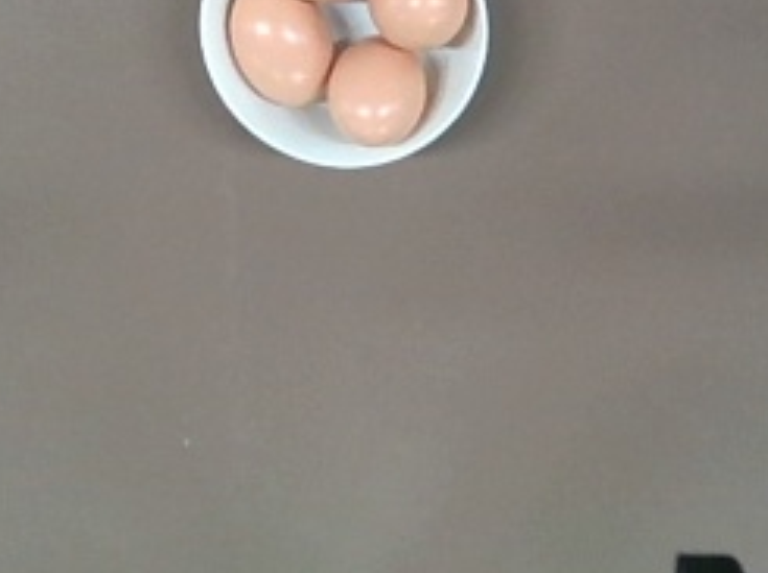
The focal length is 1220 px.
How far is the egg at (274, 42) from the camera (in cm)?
51.2
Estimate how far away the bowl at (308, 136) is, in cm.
51.4
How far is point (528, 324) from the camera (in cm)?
60.1
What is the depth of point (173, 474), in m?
0.641
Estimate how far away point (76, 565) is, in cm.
66.4
